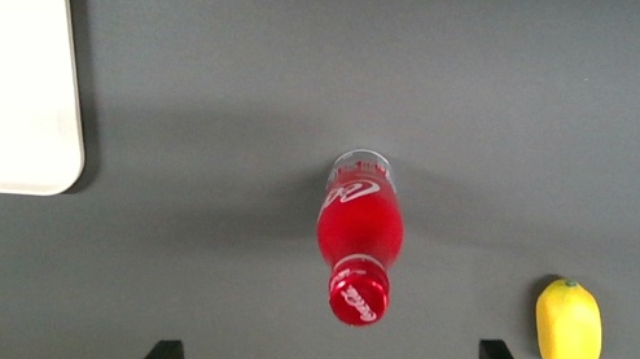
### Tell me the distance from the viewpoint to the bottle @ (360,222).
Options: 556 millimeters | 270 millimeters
270 millimeters

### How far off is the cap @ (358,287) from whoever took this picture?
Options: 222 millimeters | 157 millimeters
222 millimeters

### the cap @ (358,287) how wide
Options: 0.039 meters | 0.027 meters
0.027 meters

